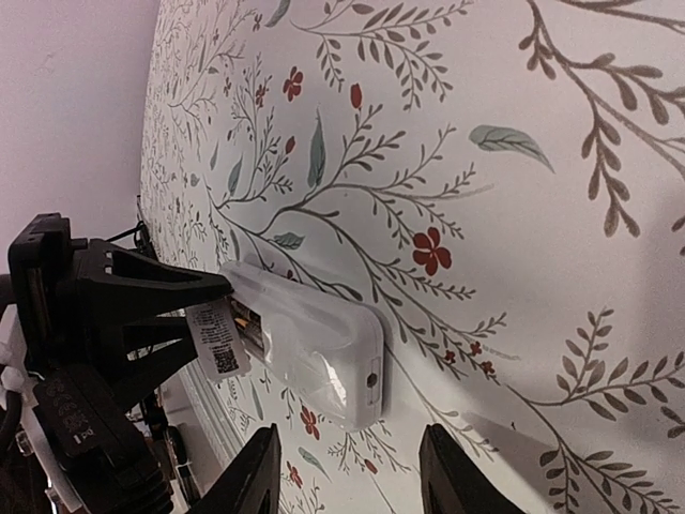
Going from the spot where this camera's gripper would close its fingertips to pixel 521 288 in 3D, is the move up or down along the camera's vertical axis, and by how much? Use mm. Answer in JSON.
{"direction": "up", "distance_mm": 44}

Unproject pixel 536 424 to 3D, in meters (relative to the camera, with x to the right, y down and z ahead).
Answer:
(0.051, 0.045, 0.081)

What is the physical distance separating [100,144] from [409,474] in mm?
748

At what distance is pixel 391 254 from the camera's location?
119mm

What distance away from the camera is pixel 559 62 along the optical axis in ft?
0.218

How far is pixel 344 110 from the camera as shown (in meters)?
0.130

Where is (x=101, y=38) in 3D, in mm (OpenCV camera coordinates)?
(-445, -397, 482)

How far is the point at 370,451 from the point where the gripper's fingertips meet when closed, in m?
0.056

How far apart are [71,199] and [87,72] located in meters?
0.260

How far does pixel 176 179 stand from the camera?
360 mm

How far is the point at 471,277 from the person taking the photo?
9.5 cm

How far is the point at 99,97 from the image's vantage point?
538 millimetres

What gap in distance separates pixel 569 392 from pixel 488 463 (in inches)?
1.48

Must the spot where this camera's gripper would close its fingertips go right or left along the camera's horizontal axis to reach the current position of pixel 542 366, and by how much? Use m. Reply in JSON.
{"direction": "right", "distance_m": 0.048}

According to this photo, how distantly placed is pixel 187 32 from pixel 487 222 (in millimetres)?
376

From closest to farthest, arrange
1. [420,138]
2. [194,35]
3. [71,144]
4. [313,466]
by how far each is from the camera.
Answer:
[420,138] → [313,466] → [194,35] → [71,144]

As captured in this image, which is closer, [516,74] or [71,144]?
[516,74]

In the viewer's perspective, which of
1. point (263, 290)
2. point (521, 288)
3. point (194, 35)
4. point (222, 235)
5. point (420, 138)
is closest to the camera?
point (521, 288)

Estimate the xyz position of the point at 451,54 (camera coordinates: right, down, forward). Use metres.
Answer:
(0.030, -0.057, 0.089)

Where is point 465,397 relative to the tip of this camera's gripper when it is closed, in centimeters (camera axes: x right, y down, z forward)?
(3.5, -1.0, 0.7)

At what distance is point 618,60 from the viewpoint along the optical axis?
55 millimetres

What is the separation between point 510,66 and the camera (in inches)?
3.02

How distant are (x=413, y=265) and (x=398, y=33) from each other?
0.248 ft

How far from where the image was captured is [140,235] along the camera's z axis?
59.6 centimetres

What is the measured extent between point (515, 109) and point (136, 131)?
0.730 m

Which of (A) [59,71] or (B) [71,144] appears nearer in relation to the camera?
(A) [59,71]

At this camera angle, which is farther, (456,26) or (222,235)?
(222,235)
